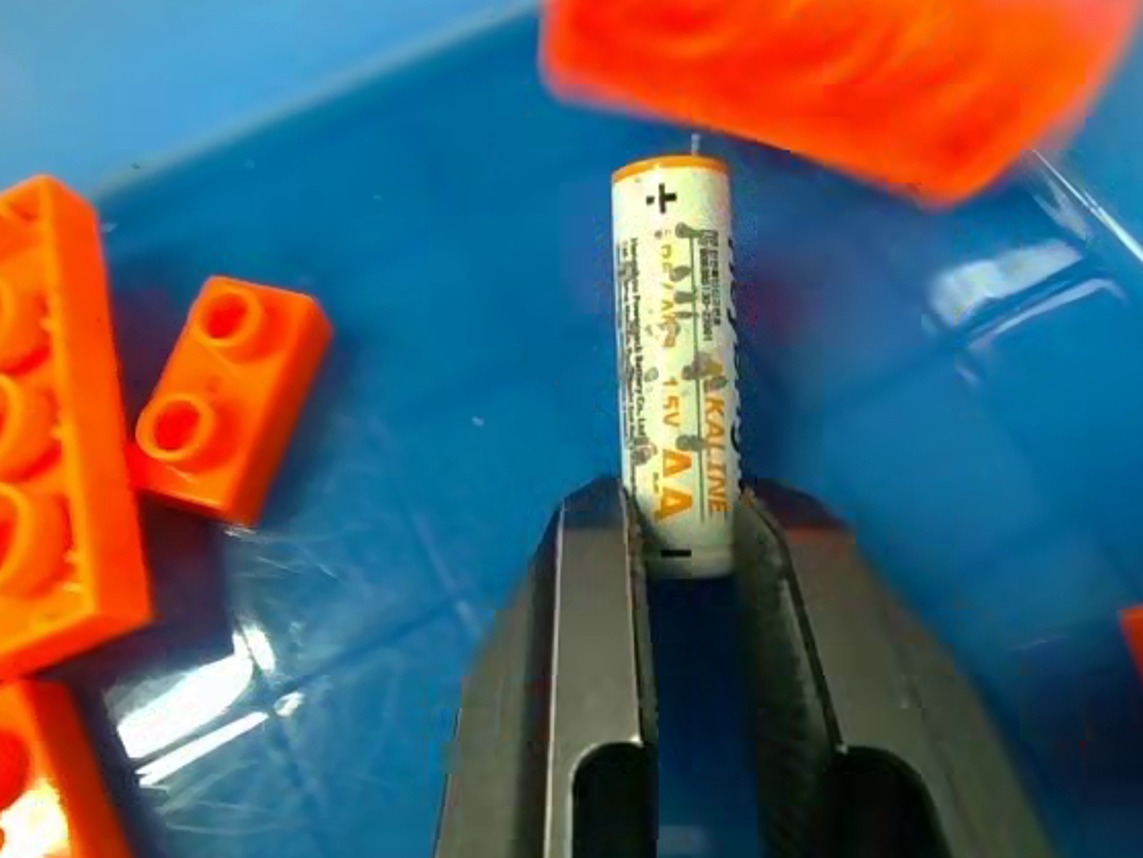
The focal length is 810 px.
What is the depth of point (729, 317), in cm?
10.1
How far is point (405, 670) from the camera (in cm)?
10.5
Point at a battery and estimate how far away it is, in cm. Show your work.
Location: (674, 354)
Edge pixels: (669, 154), (685, 577)
Apparent span = √((685 - 669)² + (577 - 154)²) = 423 px
Real span ≈ 5.2 cm
Distance from the camera = focal length · real span / apparent span = 810 · 5.2 / 423 = 10.0 cm
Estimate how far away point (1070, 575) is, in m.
0.102
